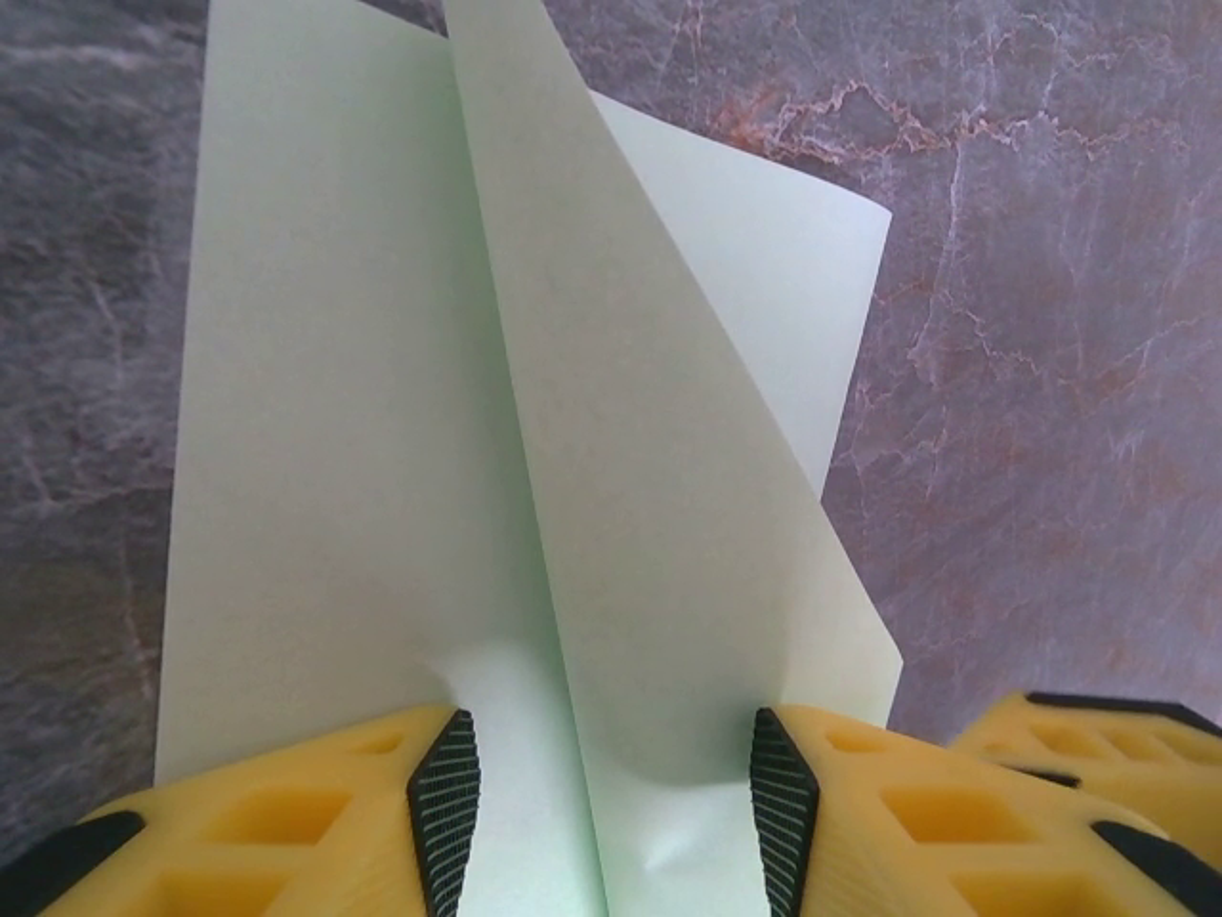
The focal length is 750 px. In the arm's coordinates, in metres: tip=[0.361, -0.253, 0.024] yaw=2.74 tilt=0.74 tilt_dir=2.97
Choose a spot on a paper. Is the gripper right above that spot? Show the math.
Paper: pixel (365, 383)
Spot straight below the gripper: (573, 711)
Offset right in the image ≈ -0.022 m
Offset up in the image ≈ 0.046 m
Image right, in the arm's axes = (cos(yaw), sin(yaw)) = (cos(2.74), sin(2.74)) = (-0.920, 0.391)
Image up, in the arm's axes = (-sin(yaw), cos(yaw)) = (-0.391, -0.920)
Move = offset right · image right + offset up · image up = -0.022 · (-0.920, 0.391) + 0.046 · (-0.391, -0.920) = (0.002, -0.051) m
New position = tip + move = (0.361, -0.253) + (0.002, -0.051) = (0.363, -0.304) m
Distance to move = √(0.002² + (-0.051)²) = 0.051 m
Lined up (within 0.02 m)? 0.051 ≥ 0.02, so no
